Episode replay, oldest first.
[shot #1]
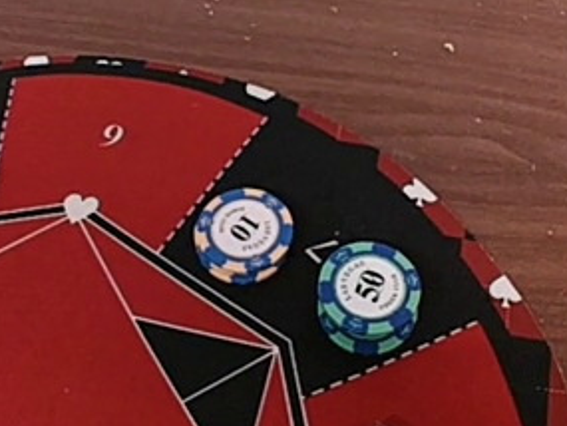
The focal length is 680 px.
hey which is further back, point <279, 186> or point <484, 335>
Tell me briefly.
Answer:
Looks like point <279, 186>.
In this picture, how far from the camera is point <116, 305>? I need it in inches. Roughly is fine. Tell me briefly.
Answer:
11 inches or so.
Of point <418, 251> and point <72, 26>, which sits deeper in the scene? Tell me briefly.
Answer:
Point <72, 26>.
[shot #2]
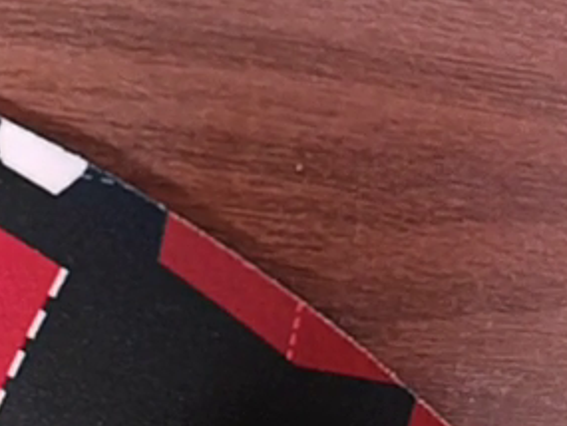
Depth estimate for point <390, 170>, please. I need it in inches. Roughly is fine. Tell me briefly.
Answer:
About 4 inches.
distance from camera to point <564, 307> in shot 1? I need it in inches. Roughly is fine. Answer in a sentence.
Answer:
It's roughly 11 inches from the lens.
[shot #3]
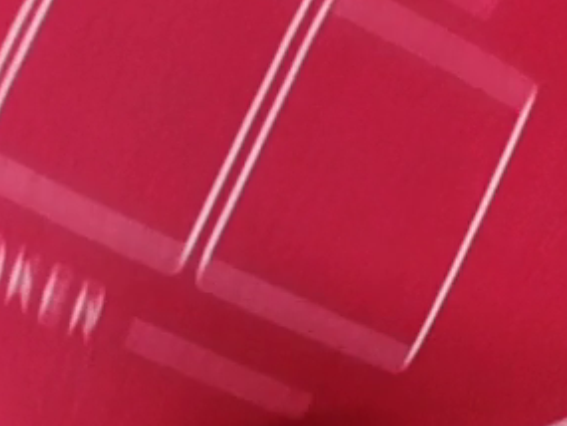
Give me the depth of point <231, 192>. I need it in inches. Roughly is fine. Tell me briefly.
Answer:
4 inches.
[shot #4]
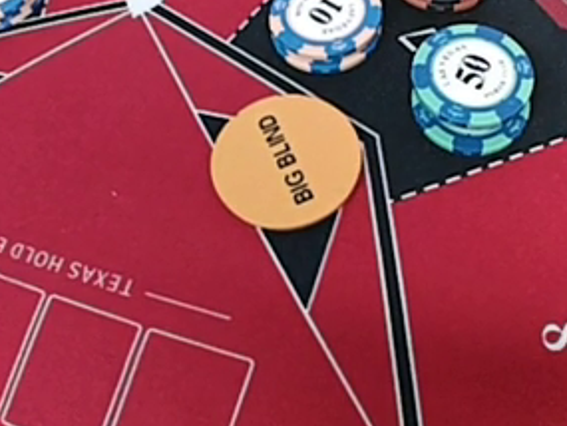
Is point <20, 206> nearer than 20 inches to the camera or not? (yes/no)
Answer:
Yes.
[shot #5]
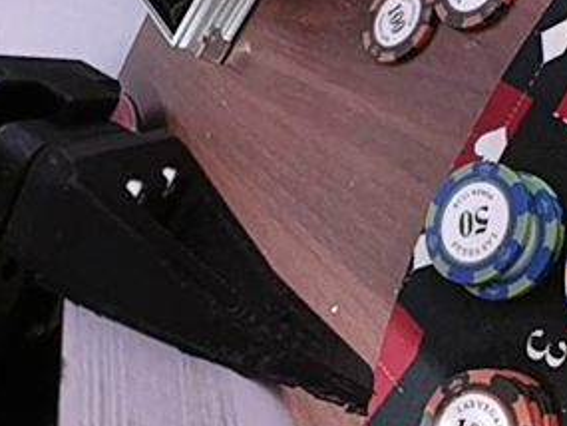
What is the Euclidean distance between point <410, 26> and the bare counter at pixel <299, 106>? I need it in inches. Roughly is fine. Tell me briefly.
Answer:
Roughly 3 inches.
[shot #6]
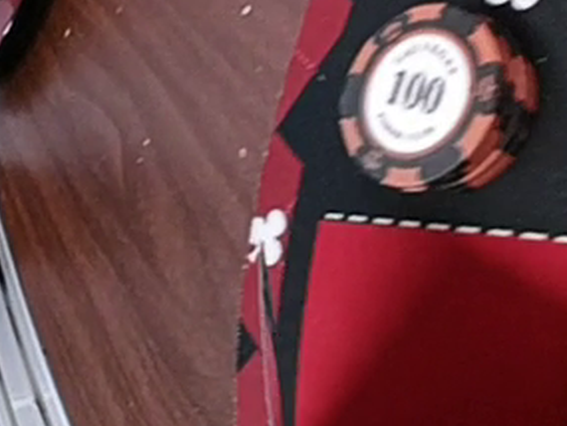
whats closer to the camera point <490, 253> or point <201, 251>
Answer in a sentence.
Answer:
I'd say point <490, 253>.
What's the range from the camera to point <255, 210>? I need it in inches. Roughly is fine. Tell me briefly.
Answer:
About 7 inches from the camera.
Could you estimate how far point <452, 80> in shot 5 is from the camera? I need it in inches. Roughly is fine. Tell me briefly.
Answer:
10 inches, roughly.
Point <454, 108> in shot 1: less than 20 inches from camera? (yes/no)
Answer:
Yes.
